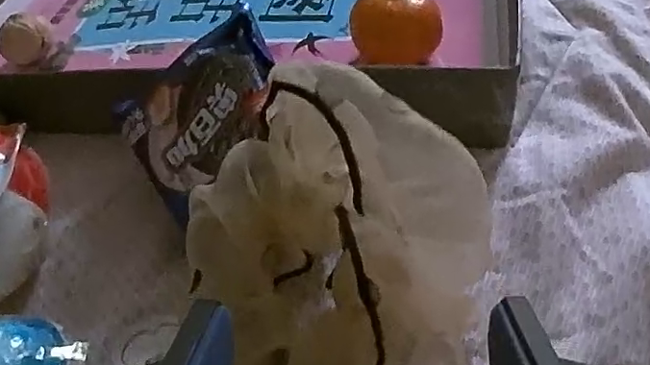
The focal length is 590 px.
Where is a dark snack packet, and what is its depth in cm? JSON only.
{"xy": [203, 106], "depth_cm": 19.1}
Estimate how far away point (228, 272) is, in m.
0.159
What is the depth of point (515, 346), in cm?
10.0
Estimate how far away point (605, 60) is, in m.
0.244
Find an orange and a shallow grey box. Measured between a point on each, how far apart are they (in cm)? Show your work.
Orange: at (395, 23), depth: about 23.1 cm
Shallow grey box: at (464, 101), depth: about 21.1 cm
Gap across the image: about 4.1 cm
Depth gap = 23.1 - 21.1 = 2.0 cm
Distance = sqrt(gap across the image^2 + depth gap^2) = sqrt(4.1^2 + 2.0^2) = 4.6 cm
